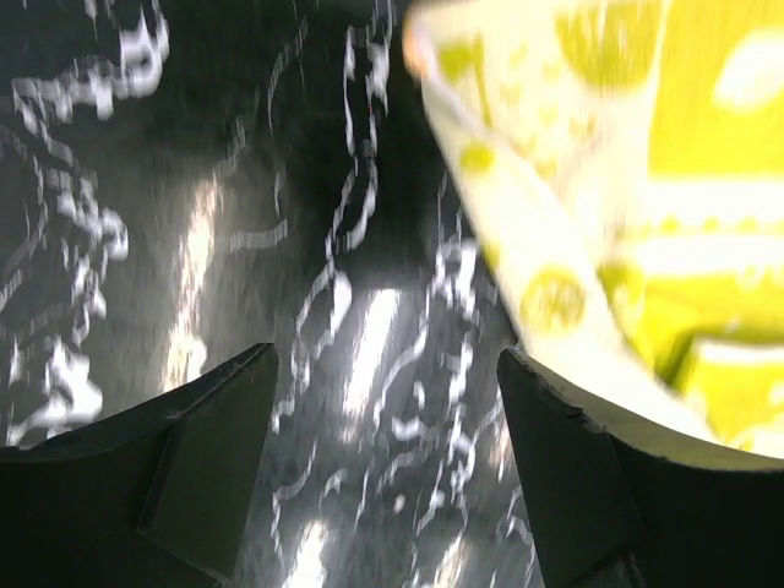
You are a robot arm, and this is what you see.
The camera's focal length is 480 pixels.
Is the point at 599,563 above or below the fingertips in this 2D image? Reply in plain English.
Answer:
The point at 599,563 appears below the fingertips in the 2D image.
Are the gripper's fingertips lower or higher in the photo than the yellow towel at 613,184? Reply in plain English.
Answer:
In the photo, the gripper's fingertips appear lower than the yellow towel at 613,184.
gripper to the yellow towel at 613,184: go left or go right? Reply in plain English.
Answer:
Going by the photo, right.
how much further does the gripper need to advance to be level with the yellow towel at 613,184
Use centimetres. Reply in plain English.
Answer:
9.6 centimetres.
